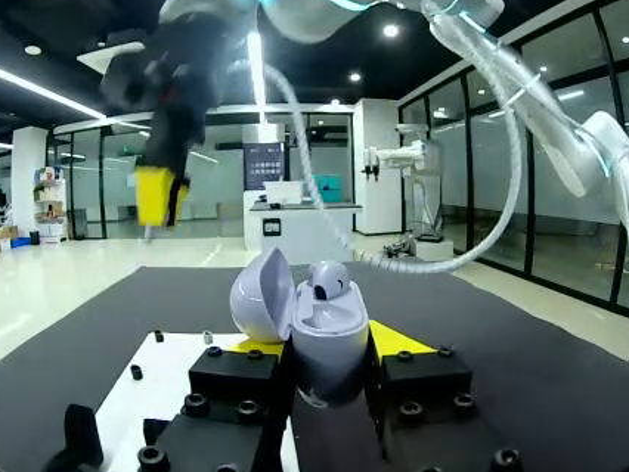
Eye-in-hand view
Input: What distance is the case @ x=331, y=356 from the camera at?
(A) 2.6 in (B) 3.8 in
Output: B
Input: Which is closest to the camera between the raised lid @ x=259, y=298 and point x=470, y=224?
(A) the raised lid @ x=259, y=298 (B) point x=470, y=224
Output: A
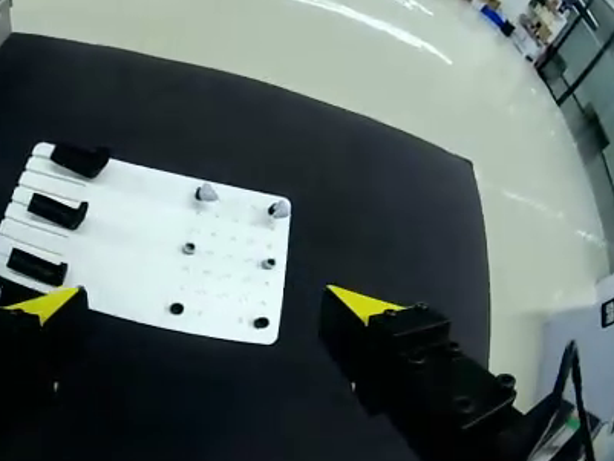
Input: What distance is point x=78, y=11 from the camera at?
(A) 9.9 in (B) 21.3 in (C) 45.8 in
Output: C
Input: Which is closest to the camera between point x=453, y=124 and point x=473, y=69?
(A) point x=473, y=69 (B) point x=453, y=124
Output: B
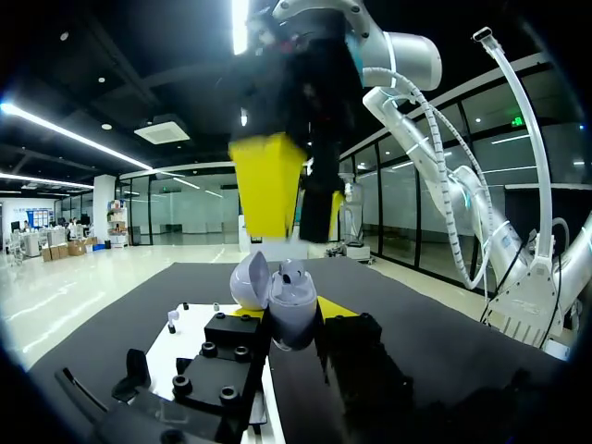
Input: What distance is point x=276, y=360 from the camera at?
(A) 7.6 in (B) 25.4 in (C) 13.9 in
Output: A
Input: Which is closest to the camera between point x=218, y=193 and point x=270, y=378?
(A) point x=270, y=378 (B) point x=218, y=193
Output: A
